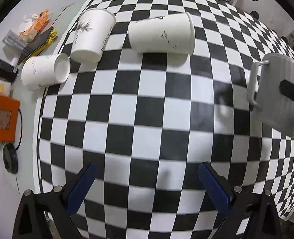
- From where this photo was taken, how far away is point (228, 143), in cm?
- 16 centimetres
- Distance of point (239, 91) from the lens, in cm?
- 17 centimetres
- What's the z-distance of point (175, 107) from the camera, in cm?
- 18 centimetres
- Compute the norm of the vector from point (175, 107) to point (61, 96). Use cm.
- 20 centimetres
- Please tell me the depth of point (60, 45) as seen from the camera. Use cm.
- 22 centimetres
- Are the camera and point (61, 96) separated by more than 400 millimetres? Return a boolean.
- false
